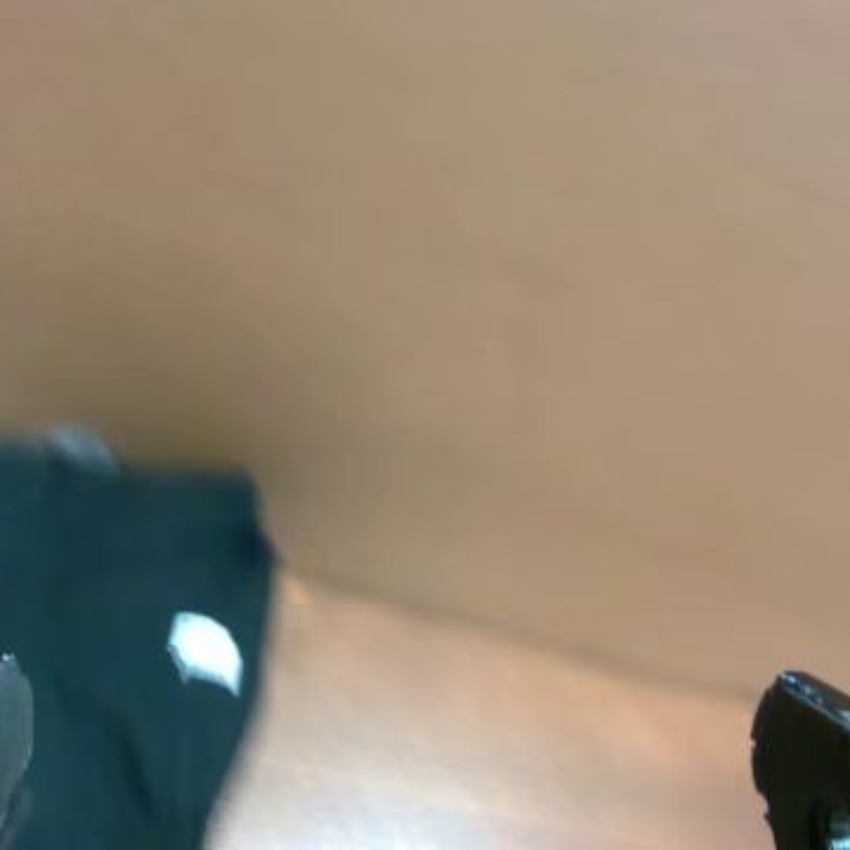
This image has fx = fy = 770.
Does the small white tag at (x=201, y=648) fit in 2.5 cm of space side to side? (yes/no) No
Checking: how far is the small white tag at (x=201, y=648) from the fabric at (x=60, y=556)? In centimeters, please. 10.1 cm
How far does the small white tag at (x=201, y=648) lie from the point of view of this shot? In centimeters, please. 43.8 cm
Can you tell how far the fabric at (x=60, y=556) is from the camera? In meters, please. 0.451 m
